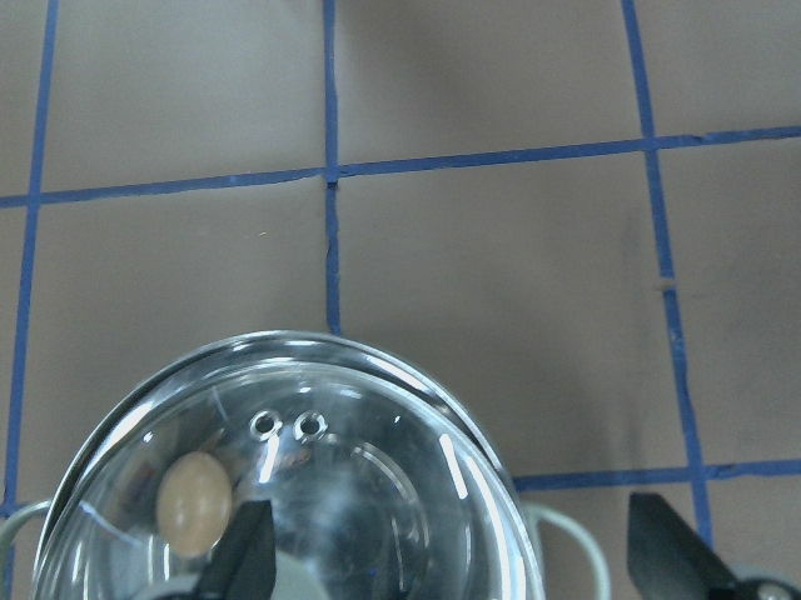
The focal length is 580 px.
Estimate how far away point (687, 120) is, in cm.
43.8
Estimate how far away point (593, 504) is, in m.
0.39
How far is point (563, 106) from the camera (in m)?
0.45
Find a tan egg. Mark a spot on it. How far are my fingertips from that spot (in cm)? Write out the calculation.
Where the fingertips would meet: pixel (445, 509), depth ≈ 16.0 cm
Tan egg: pixel (193, 503), depth ≈ 34.7 cm
Ahead = object depth - fingertip depth = 34.7 - 16.0 = 18.7 cm
Right of the fingertips ≈ -13.7 cm
Down from the fingertips ≈ 6.4 cm
Straight-line distance = sqrt(ahead^2 + right^2 + down^2) = sqrt(18.7^2 + (-13.7)^2 + 6.4^2) = 24.0 cm
